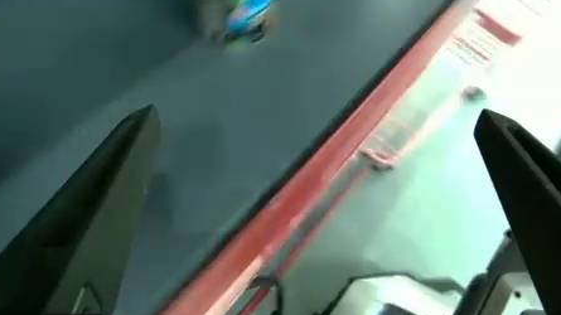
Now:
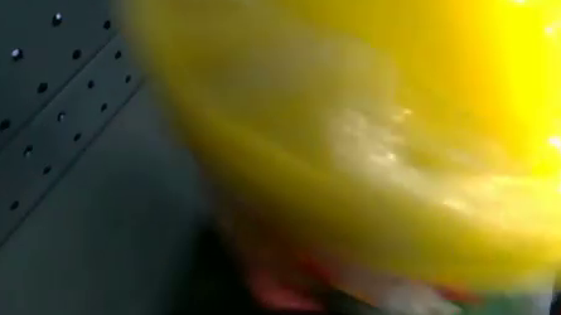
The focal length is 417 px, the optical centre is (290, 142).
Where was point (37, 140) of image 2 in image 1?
out of view
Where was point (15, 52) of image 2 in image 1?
out of view
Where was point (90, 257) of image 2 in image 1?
out of view
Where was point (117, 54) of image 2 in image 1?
out of view
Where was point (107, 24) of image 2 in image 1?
out of view
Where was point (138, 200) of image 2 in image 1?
out of view
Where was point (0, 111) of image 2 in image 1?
out of view
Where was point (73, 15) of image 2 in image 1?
out of view
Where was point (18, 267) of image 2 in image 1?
out of view
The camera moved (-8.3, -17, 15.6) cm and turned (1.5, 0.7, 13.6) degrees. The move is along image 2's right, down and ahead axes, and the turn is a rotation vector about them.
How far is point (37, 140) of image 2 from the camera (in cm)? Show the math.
Same point in image 1: out of view, so can't triangulate
Depth by eye ≈ 21.7 cm
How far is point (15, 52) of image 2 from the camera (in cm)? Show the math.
Same point in image 1: out of view, so can't triangulate
Depth by eye ≈ 19.0 cm
